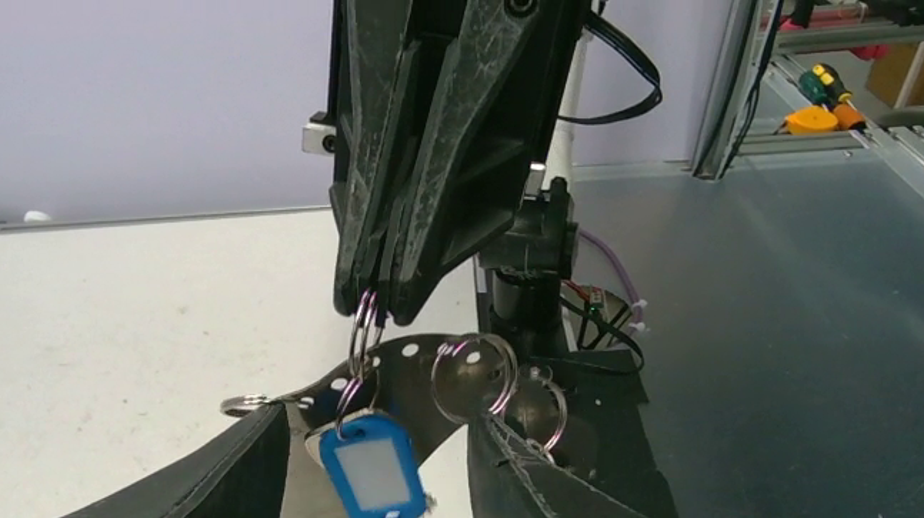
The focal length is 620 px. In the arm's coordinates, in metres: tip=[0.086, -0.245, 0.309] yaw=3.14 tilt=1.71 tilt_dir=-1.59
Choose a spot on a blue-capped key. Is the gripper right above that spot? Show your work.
Blue-capped key: pixel (367, 458)
Spot straight below the gripper: (375, 418)
Gap right in the picture ≈ -0.002 m
Gap up in the picture ≈ -0.007 m
Picture right, in the arm's axes = (cos(yaw), sin(yaw)) = (cos(3.14), sin(3.14)) = (-1.000, 0.002)
Picture up, in the arm's axes = (-sin(yaw), cos(yaw)) = (-0.002, -1.000)
Move = gap right * picture right + gap up * picture up = -0.002 * (-1.000, 0.002) + (-0.007) * (-0.002, -1.000) = (0.002, 0.007) m
New position = tip + move = (0.086, -0.245) + (0.002, 0.007) = (0.088, -0.238) m
Length of the move = sqrt(0.002^2 + 0.007^2) = 0.007 m
Lined up (within 0.02 m)? 0.007 < 0.02, so yes
